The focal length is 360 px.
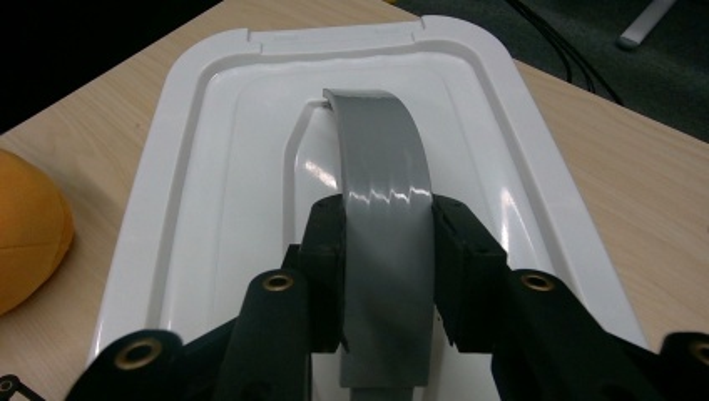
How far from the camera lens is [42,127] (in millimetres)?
335

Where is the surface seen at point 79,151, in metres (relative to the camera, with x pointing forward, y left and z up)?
(0.321, 0.244, 0.045)

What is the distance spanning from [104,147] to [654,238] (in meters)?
0.459

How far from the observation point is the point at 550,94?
349mm

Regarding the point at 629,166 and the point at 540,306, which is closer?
the point at 540,306

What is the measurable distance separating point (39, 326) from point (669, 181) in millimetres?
488

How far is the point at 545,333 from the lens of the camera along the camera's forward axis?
2.18 inches

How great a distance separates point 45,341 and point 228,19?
0.357 m

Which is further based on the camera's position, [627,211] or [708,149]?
[708,149]

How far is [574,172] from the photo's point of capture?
0.991 ft

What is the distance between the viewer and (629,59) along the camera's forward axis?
1.289 m

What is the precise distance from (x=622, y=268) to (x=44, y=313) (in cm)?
40.9

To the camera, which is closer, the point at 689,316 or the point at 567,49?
the point at 689,316

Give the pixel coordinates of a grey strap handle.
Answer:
(385, 208)

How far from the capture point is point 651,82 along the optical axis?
1230 mm

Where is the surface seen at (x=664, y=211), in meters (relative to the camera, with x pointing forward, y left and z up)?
(0.282, -0.245, -0.008)

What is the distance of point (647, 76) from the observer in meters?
1.245

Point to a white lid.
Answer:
[193,192]

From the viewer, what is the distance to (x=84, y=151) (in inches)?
12.62
